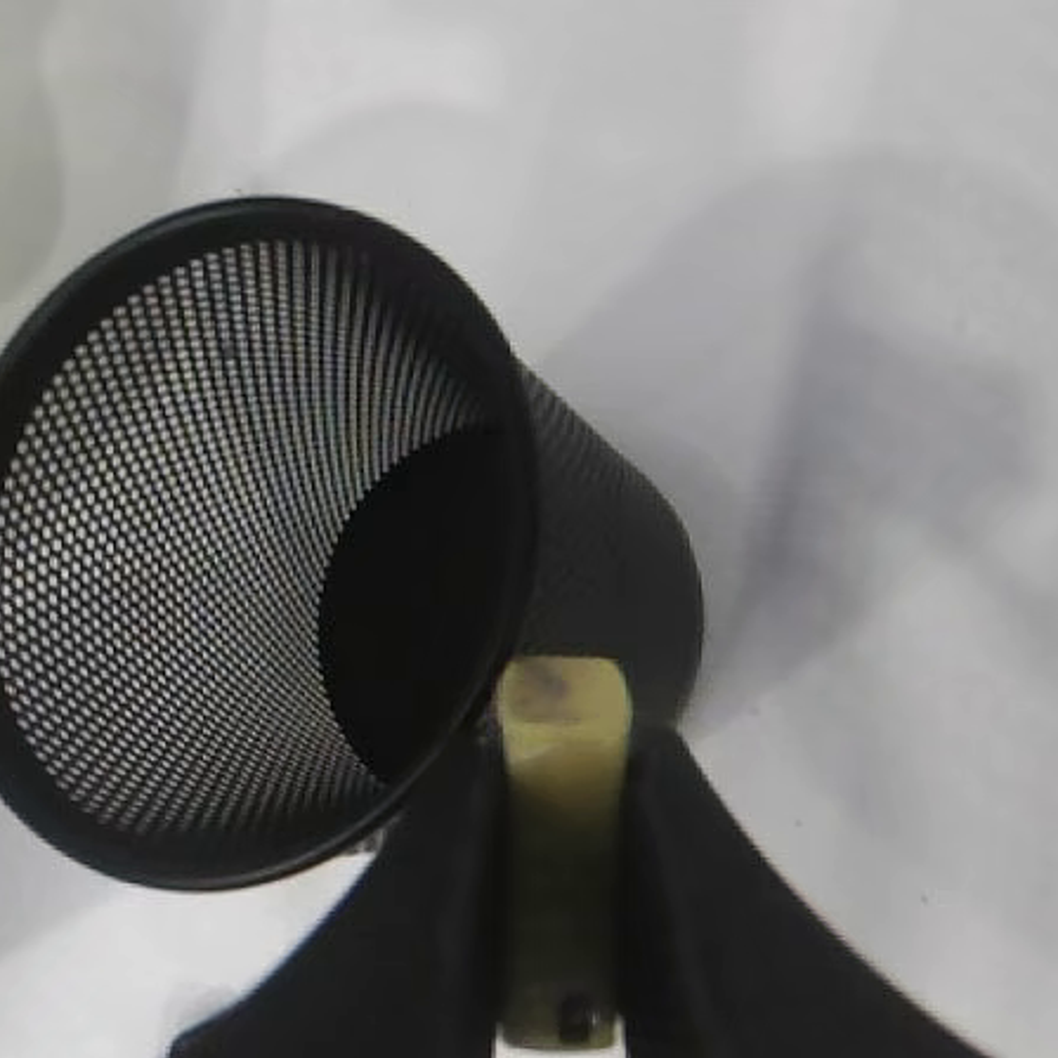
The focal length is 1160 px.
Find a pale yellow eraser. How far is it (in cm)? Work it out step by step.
Location: (563, 877)
Edges: (564, 657), (564, 1052)
Size in the image = 1052 - 657 = 395 px
Physical size ≈ 3.6 cm
Depth = focal length * physical size / size in the image = 1160 * 3.6 / 395 = 10.6 cm
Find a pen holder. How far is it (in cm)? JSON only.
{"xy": [256, 534], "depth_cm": 20.0}
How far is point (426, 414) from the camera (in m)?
0.219
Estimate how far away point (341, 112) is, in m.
0.264
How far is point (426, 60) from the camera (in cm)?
26.1
